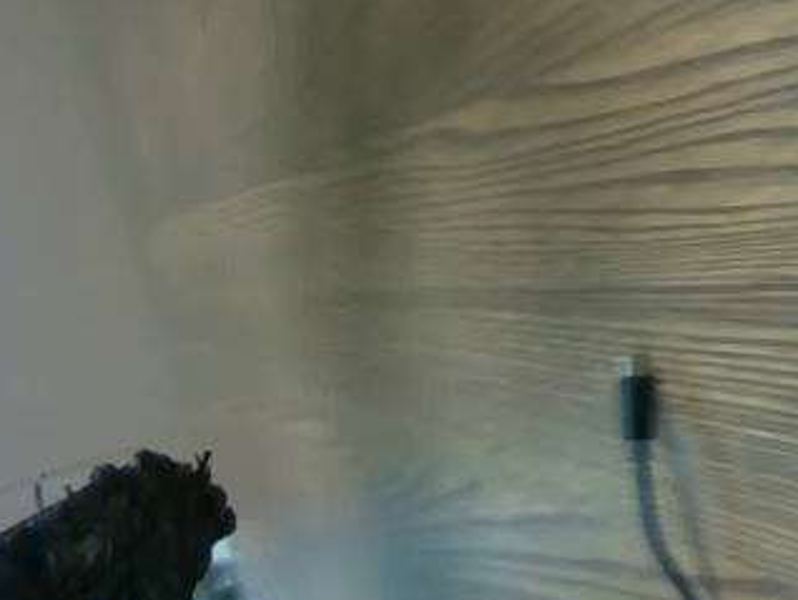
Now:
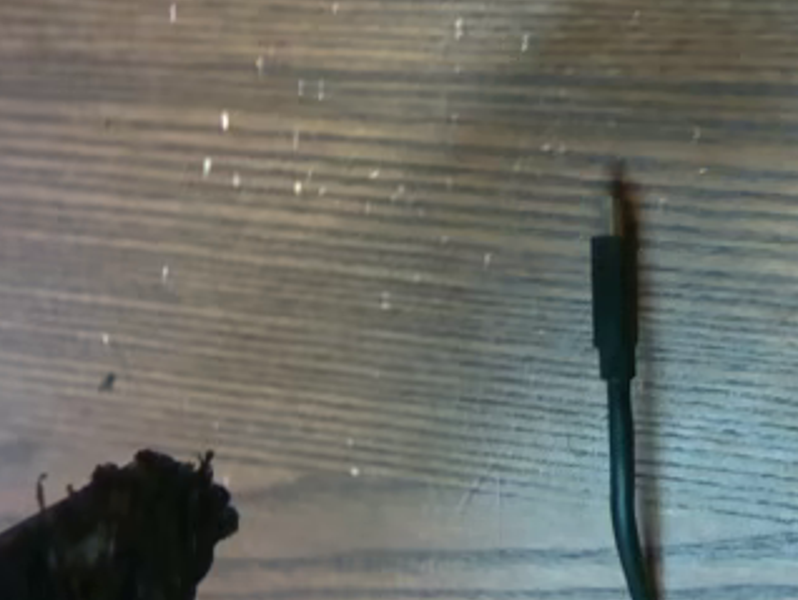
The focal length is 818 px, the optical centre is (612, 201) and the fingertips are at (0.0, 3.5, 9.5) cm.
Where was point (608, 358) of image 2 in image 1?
[634, 450]
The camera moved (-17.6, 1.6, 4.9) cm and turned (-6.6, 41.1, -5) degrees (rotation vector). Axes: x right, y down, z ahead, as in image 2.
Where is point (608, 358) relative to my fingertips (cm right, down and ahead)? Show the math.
In image 1: (634, 450)
Lens distortion: small
Corrected for the turn = (634, 450) rotated by (6.6, -41.1, 5) degrees = (-79, 375)
Disparity in x = -79 - 608 = -687 px
Pixels from centre = -79 - 612 = -691 px
Depth = (focal length * move right - pixels from centre * move ahead) / disparity = (818 * (-17.6) - (-691) * 4.9) / (-687) = (-14396.8 - (-3385.9)) / (-687) = -11010.9 / (-687) = 16.0 cm
Right of the camera = (x - centre x) * depth / focal length = (608 - 612) * 16.0 / 818 = -0.1 cm
Down from the camera = (y - centre y) * depth / focal length = (358 - 201) * 16.0 / 818 = 3.1 cm
From the fingertips = (right, down, depth) - fingertips = (-0.1, 3.1, 16.0) - (0.0, 3.5, 9.5) = (-0.1, -0.4, 6.5) cm
Between the fingers? no
